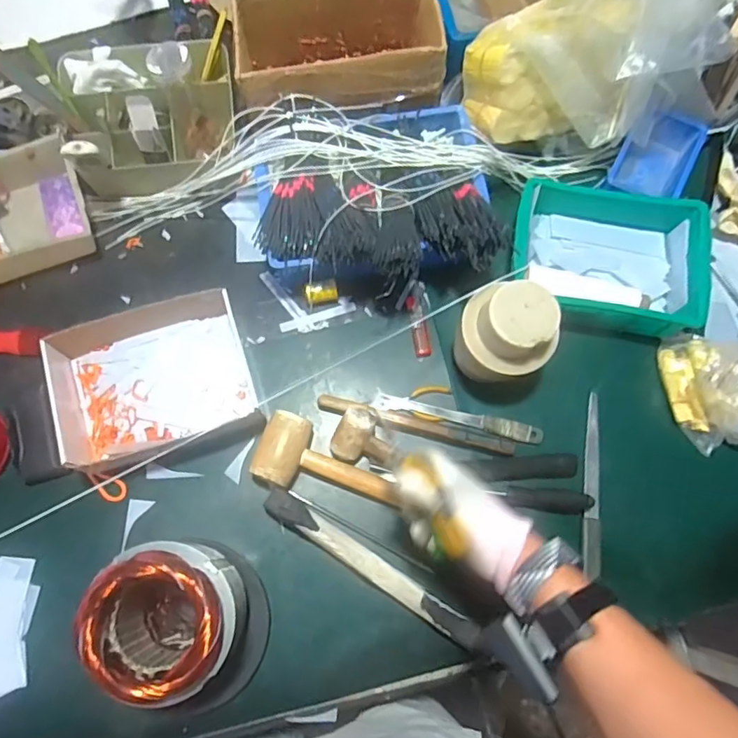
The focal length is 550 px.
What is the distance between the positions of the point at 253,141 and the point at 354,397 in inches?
15.01

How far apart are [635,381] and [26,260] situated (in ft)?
2.889

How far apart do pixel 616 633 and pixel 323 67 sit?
0.719 meters

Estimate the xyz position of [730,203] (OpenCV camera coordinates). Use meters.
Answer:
(0.521, -0.238, 0.852)

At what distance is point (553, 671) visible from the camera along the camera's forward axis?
43.8cm

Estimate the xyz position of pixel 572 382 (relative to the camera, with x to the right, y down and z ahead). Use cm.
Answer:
(27.6, 2.0, 77.5)

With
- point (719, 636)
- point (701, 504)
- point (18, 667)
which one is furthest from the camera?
point (719, 636)

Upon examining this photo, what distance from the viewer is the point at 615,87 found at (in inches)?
31.15

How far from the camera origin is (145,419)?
0.702 meters

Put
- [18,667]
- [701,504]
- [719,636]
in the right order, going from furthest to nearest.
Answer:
[719,636] → [701,504] → [18,667]

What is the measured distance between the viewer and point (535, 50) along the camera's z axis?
2.438ft

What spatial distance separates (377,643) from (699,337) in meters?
0.596

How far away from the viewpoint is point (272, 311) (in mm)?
783

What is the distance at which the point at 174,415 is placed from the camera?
70.7 centimetres

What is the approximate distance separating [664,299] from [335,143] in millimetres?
507

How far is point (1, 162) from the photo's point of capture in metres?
0.779

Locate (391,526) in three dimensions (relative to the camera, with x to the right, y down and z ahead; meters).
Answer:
(0.028, 0.203, 0.698)

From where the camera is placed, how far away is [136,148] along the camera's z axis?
0.771 metres

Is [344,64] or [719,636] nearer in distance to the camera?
[344,64]

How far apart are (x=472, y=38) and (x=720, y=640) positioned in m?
1.406

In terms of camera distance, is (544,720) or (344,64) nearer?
(344,64)

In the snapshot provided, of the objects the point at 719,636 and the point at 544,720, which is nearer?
the point at 544,720

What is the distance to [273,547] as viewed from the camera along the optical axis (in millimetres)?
694
